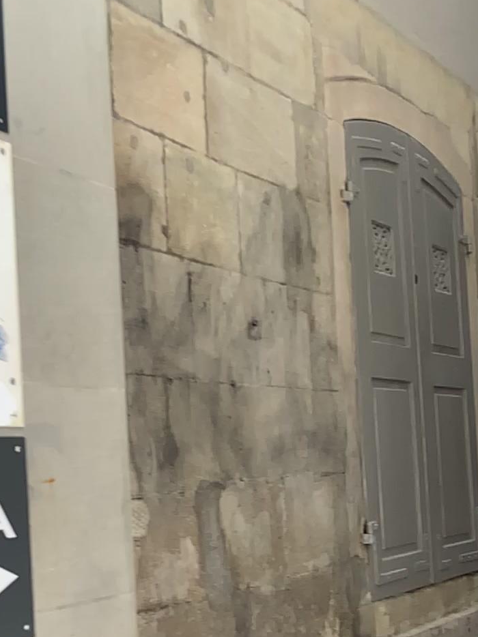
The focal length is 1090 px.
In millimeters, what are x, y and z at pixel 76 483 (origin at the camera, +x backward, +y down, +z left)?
(-2298, 351, 347)

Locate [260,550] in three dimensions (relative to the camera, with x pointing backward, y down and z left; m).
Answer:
(-3.09, 0.67, -0.06)

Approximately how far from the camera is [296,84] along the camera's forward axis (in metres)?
3.61

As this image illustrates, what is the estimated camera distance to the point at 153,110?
2.89 meters

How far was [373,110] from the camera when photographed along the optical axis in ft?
13.5

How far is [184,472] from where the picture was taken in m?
2.81

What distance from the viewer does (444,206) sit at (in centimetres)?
460

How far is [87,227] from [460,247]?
2590 mm

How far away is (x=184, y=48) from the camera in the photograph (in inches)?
121

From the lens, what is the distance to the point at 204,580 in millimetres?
2834

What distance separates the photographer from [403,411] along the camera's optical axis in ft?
13.2

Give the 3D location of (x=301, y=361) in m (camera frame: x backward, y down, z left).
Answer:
(-3.43, 0.13, -0.20)

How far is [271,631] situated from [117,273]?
1.18 m

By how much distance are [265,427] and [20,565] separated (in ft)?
3.99

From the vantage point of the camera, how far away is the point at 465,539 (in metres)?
4.40
